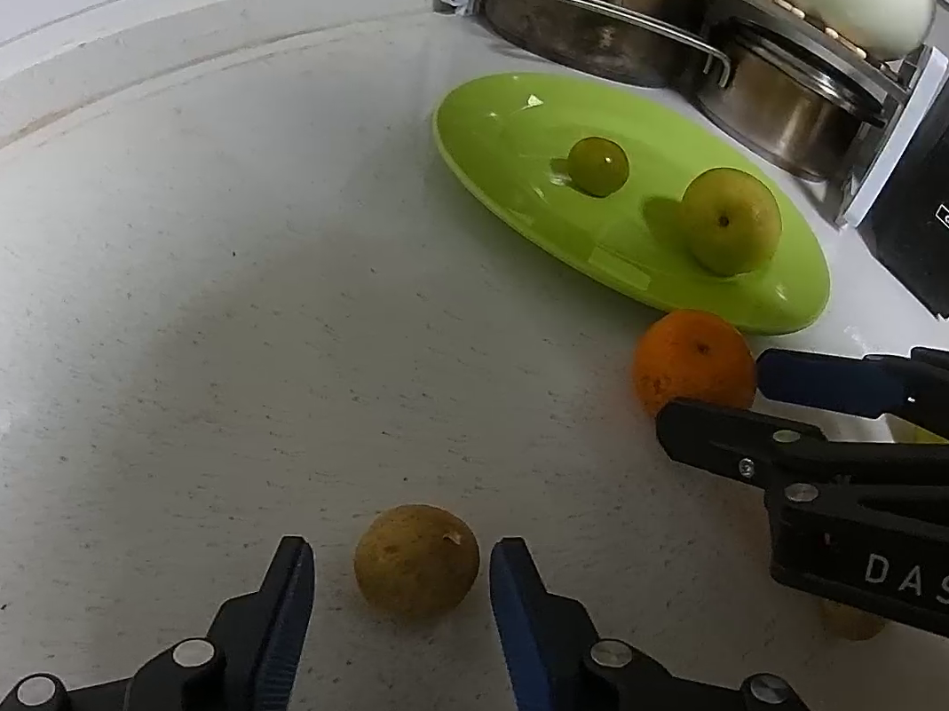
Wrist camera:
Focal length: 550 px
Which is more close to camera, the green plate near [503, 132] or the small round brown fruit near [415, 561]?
The small round brown fruit is closest.

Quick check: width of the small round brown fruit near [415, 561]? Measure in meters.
Around 0.027 m across.

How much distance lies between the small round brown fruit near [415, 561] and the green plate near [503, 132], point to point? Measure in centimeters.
approx 22.9 cm

